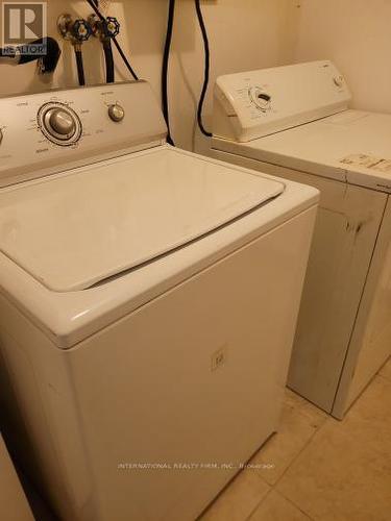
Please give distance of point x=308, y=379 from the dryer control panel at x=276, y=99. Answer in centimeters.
100.4 centimeters
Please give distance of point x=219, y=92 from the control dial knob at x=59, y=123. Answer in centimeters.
55.7 centimeters
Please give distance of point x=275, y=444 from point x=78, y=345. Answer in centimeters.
111.4 centimeters
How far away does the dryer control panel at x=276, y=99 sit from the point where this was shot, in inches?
73.7 inches
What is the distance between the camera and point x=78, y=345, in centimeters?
105.8 centimeters
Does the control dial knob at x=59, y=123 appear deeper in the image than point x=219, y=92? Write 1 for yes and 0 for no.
0
